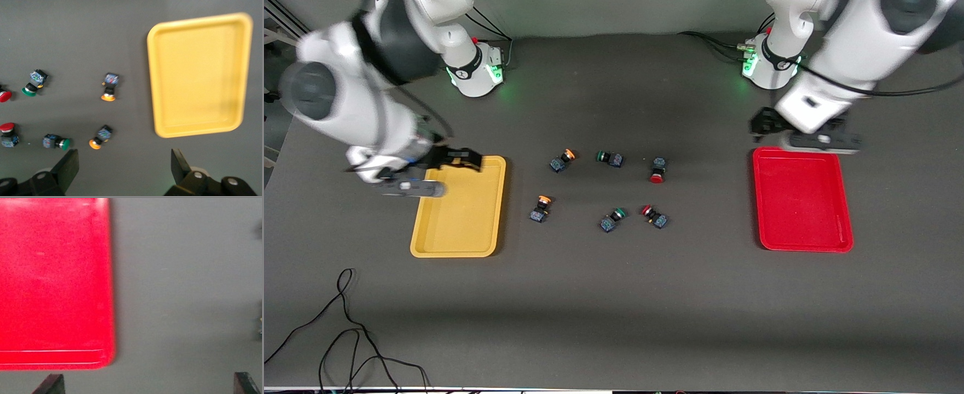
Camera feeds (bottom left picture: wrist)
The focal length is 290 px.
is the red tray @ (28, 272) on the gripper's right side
No.
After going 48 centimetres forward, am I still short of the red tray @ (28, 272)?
No.
